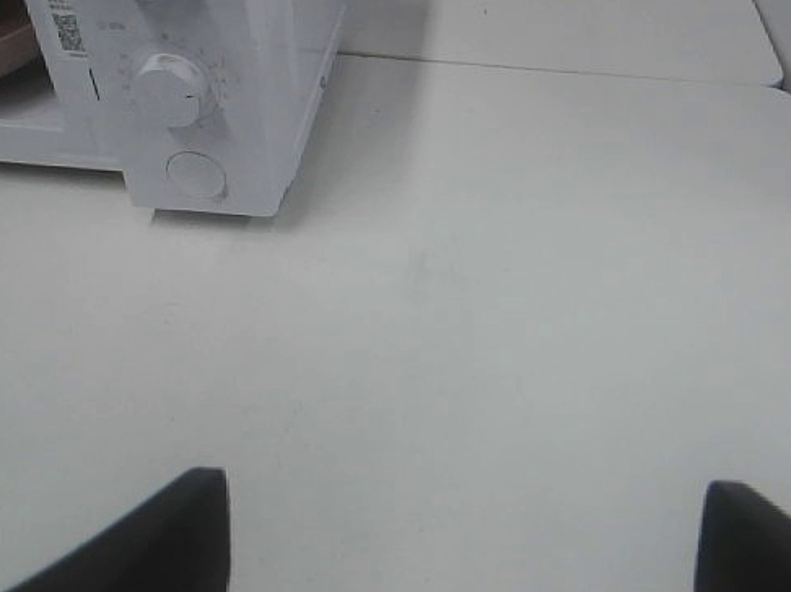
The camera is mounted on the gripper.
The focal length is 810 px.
The width of the round button seen at (197,174) is three centimetres.
The round button seen at (197,174) sits forty-nine centimetres from the camera.
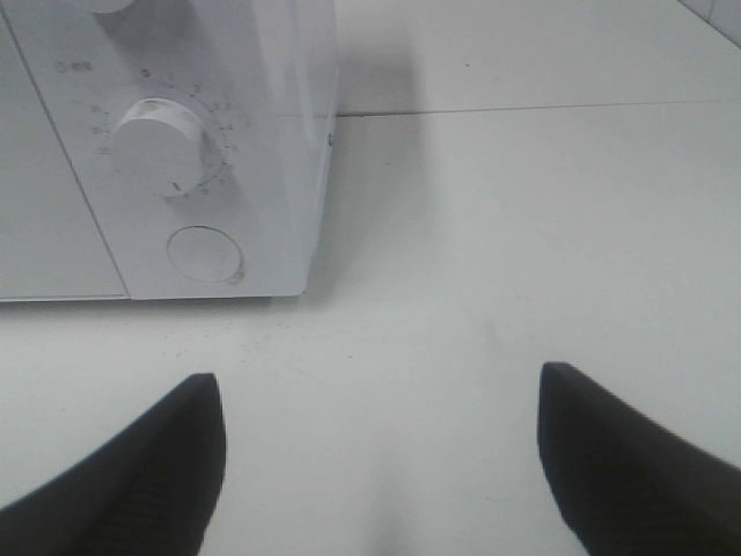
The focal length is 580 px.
The round button seen at (204,254) sits twenty-eight centimetres from the camera.
